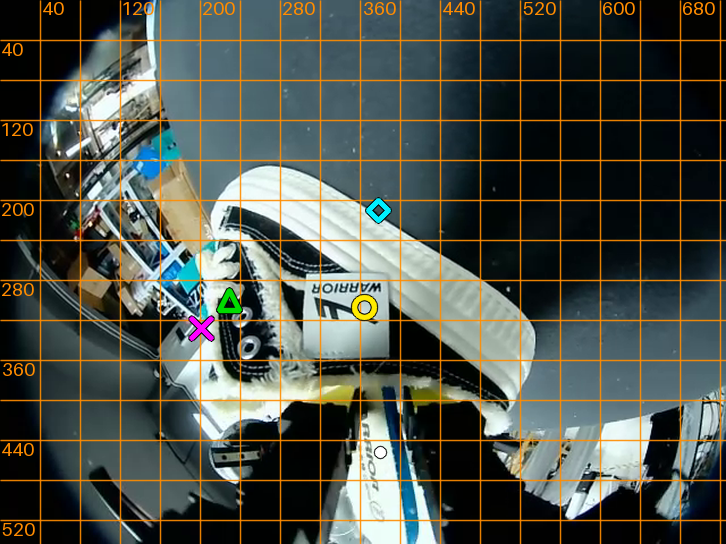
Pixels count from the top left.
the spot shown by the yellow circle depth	92 mm
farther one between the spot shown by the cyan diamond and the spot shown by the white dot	The spot shown by the cyan diamond
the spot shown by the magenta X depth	2869 mm
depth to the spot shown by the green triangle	107 mm
